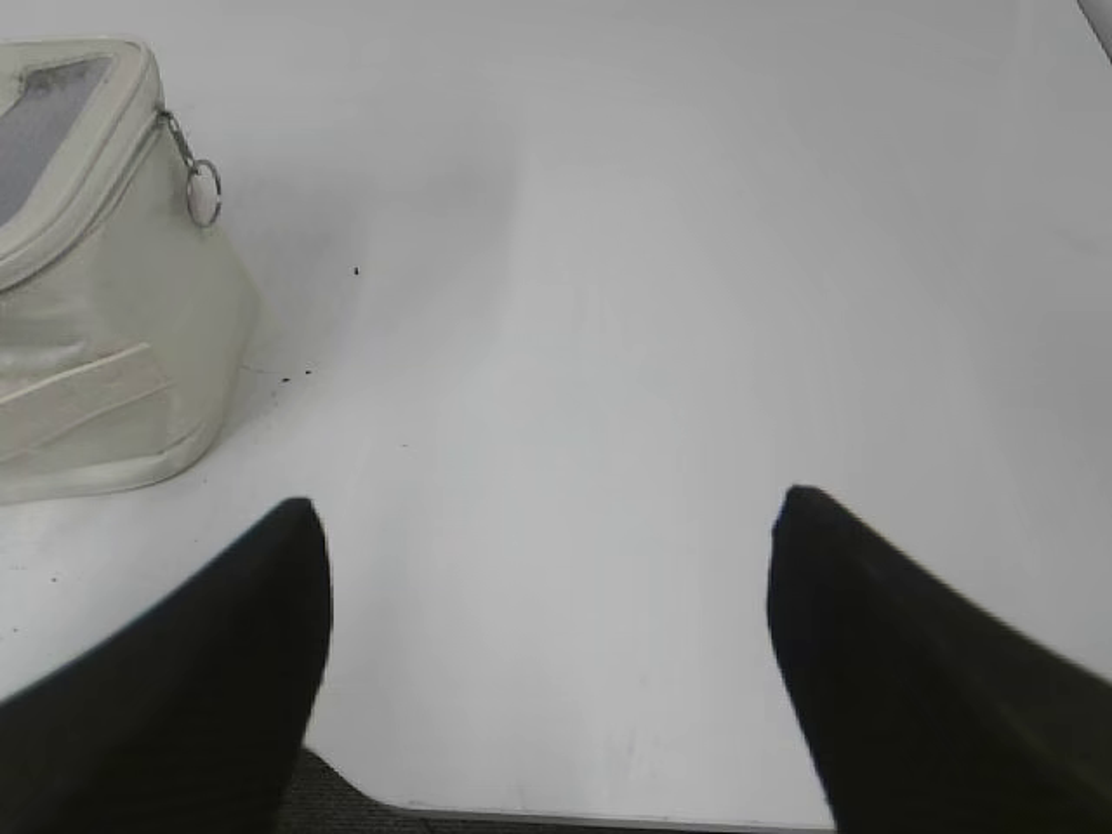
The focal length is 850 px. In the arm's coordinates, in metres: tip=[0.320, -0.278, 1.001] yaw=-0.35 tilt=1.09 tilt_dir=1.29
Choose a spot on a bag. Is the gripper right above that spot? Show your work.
Bag: pixel (87, 296)
Spot straight below the gripper: below the picture
Offset right in the picture ≈ -0.175 m
Offset up in the picture ≈ 0.162 m
Picture right, in the arm's axes = (cos(yaw), sin(yaw)) = (cos(-0.35), sin(-0.35)) = (0.939, -0.343)
Picture up, in the arm's axes = (-sin(yaw), cos(yaw)) = (0.343, 0.939)
Move = offset right * picture right + offset up * picture up = -0.175 * (0.939, -0.343) + 0.162 * (0.343, 0.939) = (-0.109, 0.212) m
New position = tip + move = (0.320, -0.278) + (-0.109, 0.212) = (0.211, -0.066) m
Length of the move = sqrt((-0.109)^2 + 0.212^2) = 0.238 m
Lined up (within 0.02 m)? 0.238 >= 0.02, so no
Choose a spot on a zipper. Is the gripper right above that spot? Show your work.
Zipper: pixel (105, 198)
Spot straight below the gripper: below the picture
Offset right in the picture ≈ -0.170 m
Offset up in the picture ≈ 0.194 m
Picture right, in the arm's axes = (cos(yaw), sin(yaw)) = (cos(-0.35), sin(-0.35)) = (0.939, -0.343)
Picture up, in the arm's axes = (-sin(yaw), cos(yaw)) = (0.343, 0.939)
Move = offset right * picture right + offset up * picture up = -0.170 * (0.939, -0.343) + 0.194 * (0.343, 0.939) = (-0.093, 0.240) m
New position = tip + move = (0.320, -0.278) + (-0.093, 0.240) = (0.227, -0.038) m
Length of the move = sqrt((-0.093)^2 + 0.240^2) = 0.257 m
Lined up (within 0.02 m)? 0.257 >= 0.02, so no
